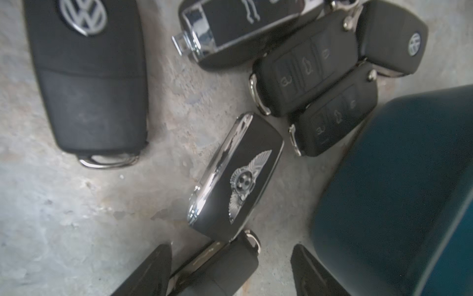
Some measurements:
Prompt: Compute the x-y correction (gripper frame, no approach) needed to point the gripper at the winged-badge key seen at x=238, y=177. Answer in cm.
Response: Right by 0.3 cm and up by 3.9 cm

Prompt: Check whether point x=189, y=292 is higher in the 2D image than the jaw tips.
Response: No

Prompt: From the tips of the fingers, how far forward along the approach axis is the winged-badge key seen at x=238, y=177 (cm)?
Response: Roughly 0.9 cm

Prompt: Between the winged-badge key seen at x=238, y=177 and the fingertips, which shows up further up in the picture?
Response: The winged-badge key seen at x=238, y=177

